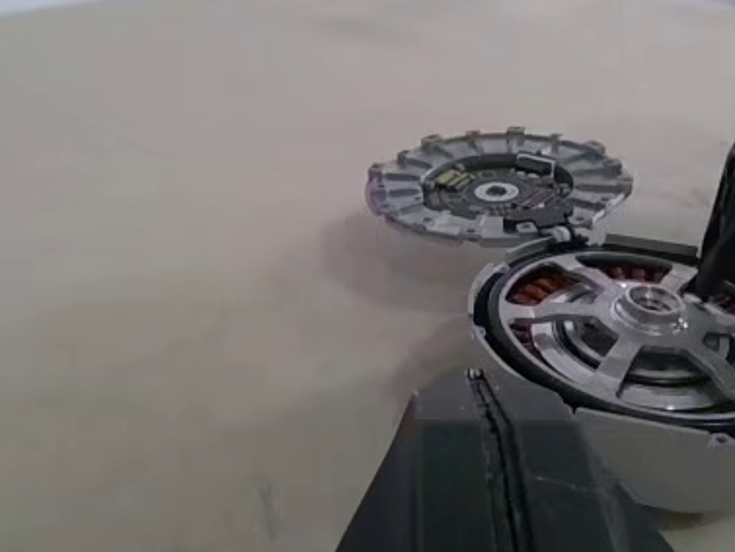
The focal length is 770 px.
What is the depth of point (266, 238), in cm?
29.9
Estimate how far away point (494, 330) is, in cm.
19.0
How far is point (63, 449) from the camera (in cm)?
20.2
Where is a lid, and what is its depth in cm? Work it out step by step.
Position in the image: (505, 188)
Endpoints: (367, 200), (627, 174)
Size in the image = √((627 − 367)² + (200 − 174)²) = 261 px
Physical size ≈ 10.1 cm
Distance = focal length × physical size ÷ size in the image = 770 × 10.1 ÷ 261 = 29.8 cm
